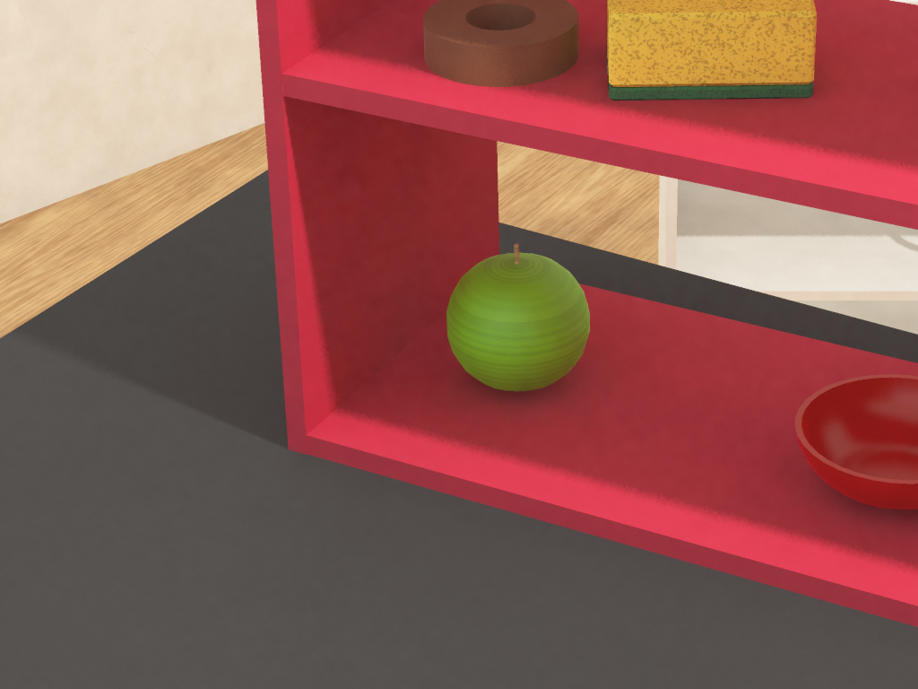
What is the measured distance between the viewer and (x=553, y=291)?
1.236 meters

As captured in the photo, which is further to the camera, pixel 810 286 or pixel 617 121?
pixel 810 286

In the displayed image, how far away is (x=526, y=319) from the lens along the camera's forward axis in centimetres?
122.8

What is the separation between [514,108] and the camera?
1103 mm

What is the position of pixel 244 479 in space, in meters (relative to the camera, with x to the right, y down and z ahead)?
(-0.104, 0.066, 1.225)

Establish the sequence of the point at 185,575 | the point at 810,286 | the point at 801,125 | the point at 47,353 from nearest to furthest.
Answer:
the point at 801,125 < the point at 185,575 < the point at 47,353 < the point at 810,286

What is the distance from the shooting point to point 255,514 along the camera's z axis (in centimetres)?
119.8

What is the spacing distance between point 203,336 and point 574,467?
0.812ft

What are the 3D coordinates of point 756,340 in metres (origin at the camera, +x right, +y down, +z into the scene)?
(0.154, -0.002, 1.307)

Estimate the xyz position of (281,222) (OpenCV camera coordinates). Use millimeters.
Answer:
(-83, -57, 1183)

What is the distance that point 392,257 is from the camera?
127.5 centimetres

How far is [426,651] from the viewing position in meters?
1.100

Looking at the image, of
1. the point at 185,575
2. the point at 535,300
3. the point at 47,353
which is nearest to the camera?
the point at 185,575

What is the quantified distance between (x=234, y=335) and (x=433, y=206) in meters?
0.134

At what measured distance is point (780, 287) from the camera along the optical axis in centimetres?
225.1

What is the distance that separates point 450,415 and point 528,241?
0.693ft

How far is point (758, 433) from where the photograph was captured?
1.228 m

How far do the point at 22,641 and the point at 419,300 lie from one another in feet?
0.995

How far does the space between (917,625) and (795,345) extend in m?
0.232

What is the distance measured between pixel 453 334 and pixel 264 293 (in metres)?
0.176

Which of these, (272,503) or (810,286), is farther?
(810,286)

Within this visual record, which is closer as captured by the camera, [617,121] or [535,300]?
[617,121]

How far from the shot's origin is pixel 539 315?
1.229 meters
